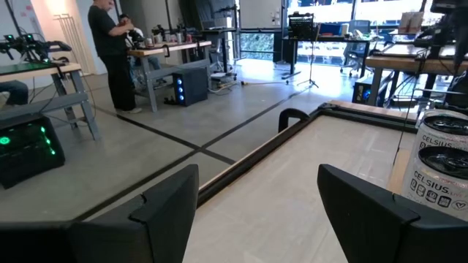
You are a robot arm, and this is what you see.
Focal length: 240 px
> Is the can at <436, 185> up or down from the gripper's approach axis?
Go down.
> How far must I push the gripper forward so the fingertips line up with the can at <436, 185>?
Roughly 3.1 inches ahead of the tips.
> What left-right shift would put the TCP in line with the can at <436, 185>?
6.4 inches right, more or less.
